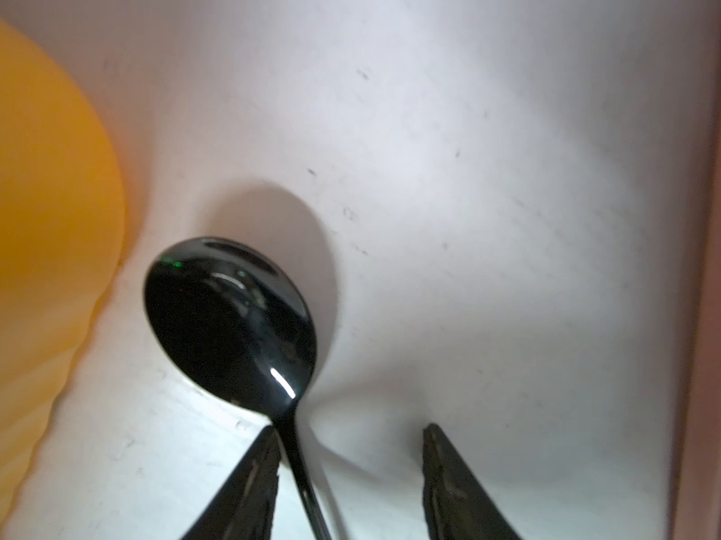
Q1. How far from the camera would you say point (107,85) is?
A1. 7.1 centimetres

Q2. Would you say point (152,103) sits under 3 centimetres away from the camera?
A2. no

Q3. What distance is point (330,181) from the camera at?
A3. 7.9 centimetres

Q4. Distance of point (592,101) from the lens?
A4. 8.0 centimetres

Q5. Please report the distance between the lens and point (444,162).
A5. 8.0 centimetres

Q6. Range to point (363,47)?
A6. 7.4 centimetres

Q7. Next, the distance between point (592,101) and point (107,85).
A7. 12.2 centimetres

